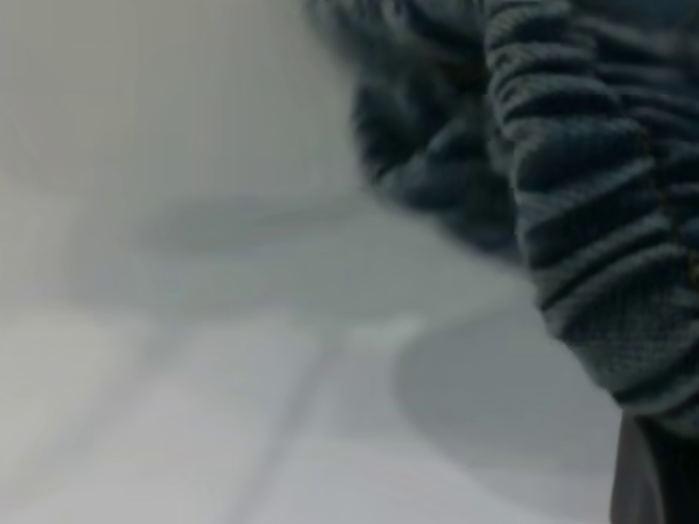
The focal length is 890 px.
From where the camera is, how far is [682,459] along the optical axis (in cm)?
10.8

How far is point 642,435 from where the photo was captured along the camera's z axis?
115mm

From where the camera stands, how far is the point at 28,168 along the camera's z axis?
0.262 meters

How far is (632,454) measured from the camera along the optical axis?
0.385ft

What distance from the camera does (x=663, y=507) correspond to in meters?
0.098

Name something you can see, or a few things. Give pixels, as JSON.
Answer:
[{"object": "ruched waistband", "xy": [637, 200]}]
